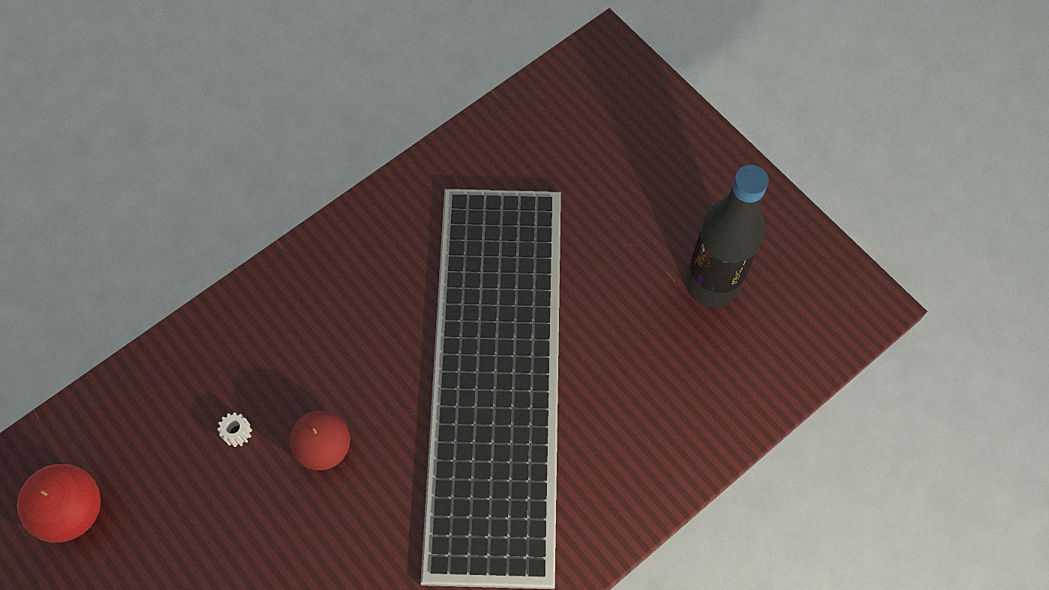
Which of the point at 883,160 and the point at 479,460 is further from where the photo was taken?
the point at 883,160

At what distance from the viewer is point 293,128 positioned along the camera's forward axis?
2.037 metres

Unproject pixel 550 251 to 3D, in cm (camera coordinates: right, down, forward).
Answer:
(2.8, -4.8, 126.1)

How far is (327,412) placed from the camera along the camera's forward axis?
3.816 feet

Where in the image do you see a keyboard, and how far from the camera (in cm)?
[494, 393], 119.9 cm

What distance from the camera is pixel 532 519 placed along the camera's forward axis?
1148 mm

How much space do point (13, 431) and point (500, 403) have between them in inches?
19.74

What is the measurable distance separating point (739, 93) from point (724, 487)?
1.066 metres

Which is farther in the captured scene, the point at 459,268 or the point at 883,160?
the point at 883,160

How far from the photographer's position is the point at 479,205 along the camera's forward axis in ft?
4.207

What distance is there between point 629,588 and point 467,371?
0.665 meters

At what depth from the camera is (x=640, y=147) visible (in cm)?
133.2

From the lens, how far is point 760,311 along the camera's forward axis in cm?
125.3

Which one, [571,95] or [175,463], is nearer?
[175,463]

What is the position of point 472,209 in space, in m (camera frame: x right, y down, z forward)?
(-0.058, -0.095, 1.284)

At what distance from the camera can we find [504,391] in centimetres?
120.0

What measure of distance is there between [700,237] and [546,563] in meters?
0.355

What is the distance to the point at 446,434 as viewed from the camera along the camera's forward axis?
46.40 inches
